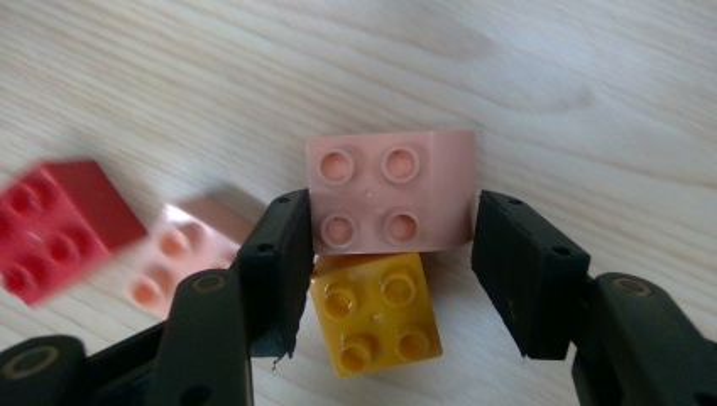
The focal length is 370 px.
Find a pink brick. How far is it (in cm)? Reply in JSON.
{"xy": [389, 180], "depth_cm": 8.4}
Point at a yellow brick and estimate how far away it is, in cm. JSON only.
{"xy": [377, 323], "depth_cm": 8.7}
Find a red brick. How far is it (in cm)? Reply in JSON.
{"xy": [60, 225], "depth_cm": 10.2}
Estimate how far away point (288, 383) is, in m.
0.127
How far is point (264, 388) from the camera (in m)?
0.128
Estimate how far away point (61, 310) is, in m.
0.127
